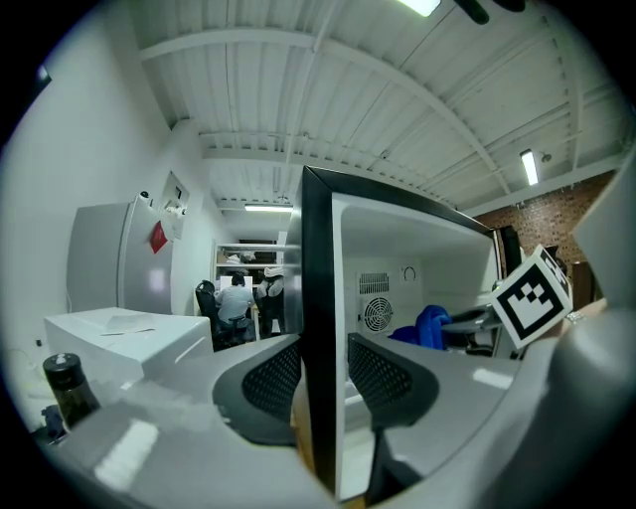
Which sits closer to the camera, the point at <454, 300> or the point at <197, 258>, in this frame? The point at <454, 300>, by the look of it.
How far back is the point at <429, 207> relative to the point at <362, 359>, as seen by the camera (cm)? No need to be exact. About 6 cm.
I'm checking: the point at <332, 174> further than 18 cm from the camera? No
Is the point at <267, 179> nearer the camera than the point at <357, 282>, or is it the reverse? The point at <357, 282> is the nearer one.
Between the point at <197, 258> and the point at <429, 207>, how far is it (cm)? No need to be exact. Around 293 cm.
